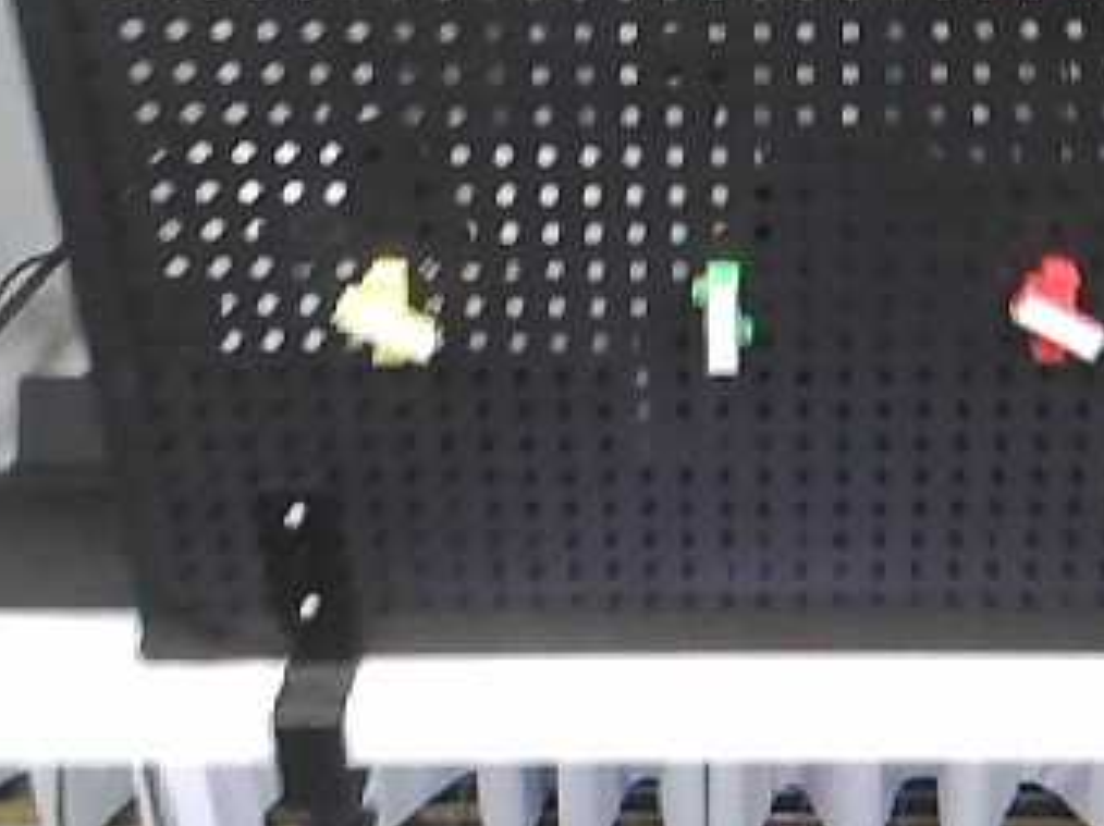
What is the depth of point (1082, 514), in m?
0.68
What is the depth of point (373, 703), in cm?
69.4
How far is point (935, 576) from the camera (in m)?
0.70
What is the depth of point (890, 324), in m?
0.64
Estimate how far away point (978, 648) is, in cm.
71.1
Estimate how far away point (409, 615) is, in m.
0.70
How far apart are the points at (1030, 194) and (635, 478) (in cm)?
20.0
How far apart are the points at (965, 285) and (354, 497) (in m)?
0.27
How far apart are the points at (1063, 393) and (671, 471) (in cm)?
16.3
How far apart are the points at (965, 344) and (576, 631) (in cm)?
21.8
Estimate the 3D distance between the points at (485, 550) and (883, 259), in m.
0.21
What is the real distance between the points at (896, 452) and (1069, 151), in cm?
14.5
